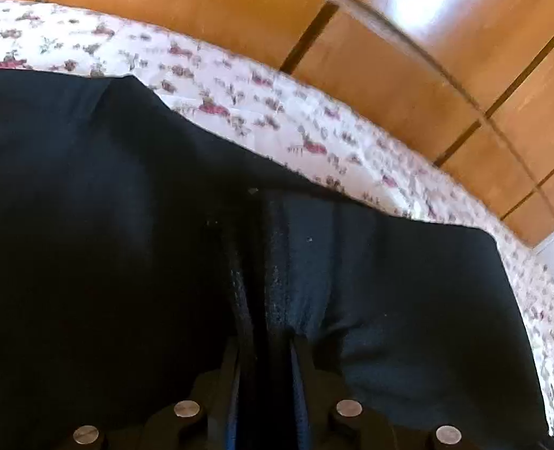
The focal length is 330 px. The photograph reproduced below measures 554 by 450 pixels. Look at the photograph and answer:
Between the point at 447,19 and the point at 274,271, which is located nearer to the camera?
the point at 274,271

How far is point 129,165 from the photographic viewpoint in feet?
0.49

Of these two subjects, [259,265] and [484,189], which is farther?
[484,189]

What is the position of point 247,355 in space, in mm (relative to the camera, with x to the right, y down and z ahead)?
(-10, 43, 102)

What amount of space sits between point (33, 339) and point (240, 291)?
0.08m

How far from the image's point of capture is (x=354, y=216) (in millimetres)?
175

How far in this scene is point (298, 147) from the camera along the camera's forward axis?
0.29 m

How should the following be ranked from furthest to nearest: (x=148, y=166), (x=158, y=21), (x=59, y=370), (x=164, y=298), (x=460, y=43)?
(x=460, y=43) → (x=158, y=21) → (x=148, y=166) → (x=164, y=298) → (x=59, y=370)

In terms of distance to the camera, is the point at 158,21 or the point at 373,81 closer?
the point at 158,21

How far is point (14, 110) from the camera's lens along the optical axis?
129 mm

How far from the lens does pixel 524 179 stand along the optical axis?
69.8cm

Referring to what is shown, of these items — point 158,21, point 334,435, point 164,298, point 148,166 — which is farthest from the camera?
point 158,21

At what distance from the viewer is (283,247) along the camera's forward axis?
140mm

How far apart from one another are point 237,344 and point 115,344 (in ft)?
0.15

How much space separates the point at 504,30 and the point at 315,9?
0.35 meters

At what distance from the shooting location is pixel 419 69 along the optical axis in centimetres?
46.9

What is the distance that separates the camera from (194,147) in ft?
0.55

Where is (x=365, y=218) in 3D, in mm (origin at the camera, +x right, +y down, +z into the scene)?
(49, -4, 177)

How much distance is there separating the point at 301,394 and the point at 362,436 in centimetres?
2.3

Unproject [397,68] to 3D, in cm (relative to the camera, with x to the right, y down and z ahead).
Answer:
(19.3, -25.4, 46.6)

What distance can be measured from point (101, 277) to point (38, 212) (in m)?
0.04

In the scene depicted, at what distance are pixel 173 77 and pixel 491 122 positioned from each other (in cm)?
61.7

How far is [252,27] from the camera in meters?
0.40
